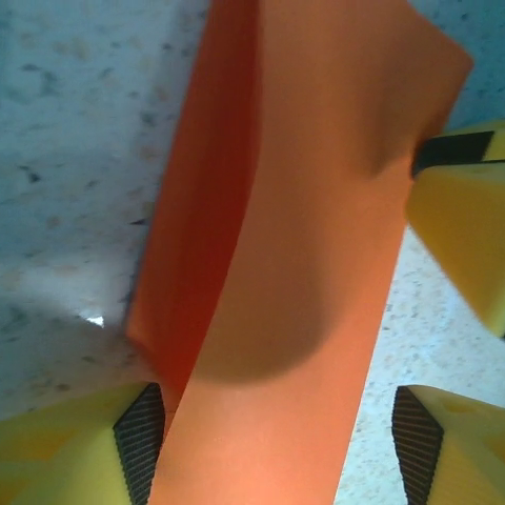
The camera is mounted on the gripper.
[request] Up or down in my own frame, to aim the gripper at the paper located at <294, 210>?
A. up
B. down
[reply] A.
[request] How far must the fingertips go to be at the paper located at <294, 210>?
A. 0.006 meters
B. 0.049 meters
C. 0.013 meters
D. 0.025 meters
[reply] B.
